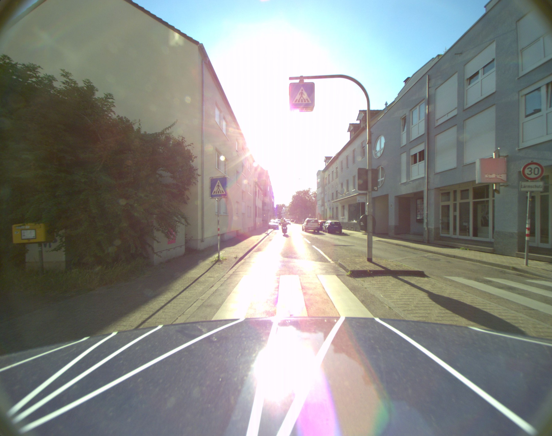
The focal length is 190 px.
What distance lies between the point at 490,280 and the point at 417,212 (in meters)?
8.89

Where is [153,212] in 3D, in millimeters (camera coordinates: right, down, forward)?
(-3737, -227, 5876)

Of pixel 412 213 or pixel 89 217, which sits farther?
pixel 412 213

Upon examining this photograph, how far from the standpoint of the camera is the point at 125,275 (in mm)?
5159

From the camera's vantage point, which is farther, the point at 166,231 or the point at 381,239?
the point at 381,239

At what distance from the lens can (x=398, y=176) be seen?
50.0 ft

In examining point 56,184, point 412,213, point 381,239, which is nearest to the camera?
point 56,184

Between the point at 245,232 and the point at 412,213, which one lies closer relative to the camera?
the point at 412,213

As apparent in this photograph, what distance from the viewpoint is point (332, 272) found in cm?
855

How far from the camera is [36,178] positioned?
4329mm

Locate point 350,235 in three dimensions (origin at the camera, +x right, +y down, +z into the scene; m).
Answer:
(9.43, 1.92, 25.03)

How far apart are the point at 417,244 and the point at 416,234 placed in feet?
2.89

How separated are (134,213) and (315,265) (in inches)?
314

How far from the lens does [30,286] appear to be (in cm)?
458

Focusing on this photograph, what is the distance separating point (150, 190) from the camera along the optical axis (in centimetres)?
643

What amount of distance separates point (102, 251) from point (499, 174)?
45.6 ft

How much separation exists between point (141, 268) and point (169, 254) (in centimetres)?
121

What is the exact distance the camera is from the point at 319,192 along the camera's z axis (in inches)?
1720

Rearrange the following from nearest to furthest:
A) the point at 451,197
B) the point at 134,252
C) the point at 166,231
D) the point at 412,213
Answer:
the point at 134,252, the point at 166,231, the point at 451,197, the point at 412,213

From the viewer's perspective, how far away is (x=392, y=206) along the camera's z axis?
52.2 ft

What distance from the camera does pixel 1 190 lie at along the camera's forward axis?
13.8 feet

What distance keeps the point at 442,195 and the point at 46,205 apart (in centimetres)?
1605

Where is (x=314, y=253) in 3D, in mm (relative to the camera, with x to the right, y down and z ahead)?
(2709, 2414, 13940)
